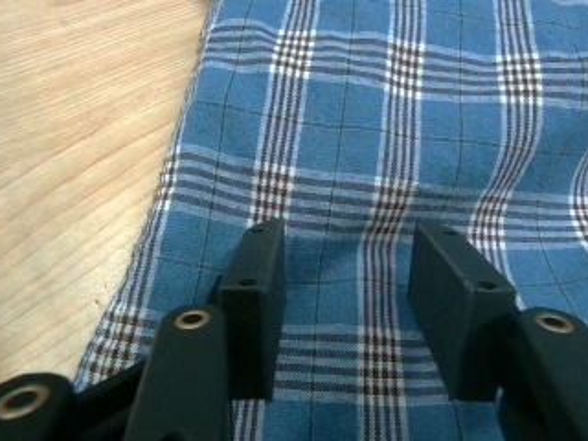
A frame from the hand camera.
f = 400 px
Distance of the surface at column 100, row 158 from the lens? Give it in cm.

14.1cm

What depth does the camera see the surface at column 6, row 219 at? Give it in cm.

12.8cm

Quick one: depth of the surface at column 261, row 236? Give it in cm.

9.2cm

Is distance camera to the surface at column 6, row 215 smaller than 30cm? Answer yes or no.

Yes

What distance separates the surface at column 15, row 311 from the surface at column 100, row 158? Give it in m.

0.056m

